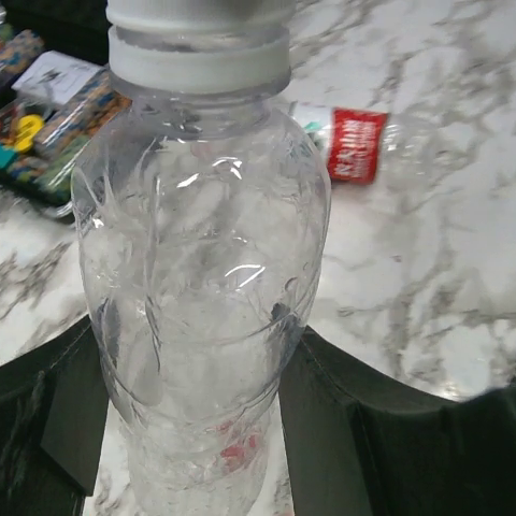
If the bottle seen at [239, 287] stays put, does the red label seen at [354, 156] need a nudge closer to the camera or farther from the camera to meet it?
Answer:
closer
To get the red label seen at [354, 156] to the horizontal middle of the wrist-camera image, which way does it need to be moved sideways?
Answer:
left
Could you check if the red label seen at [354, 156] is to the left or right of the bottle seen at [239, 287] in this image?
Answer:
right
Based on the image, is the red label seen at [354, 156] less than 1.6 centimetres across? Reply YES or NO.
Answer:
NO
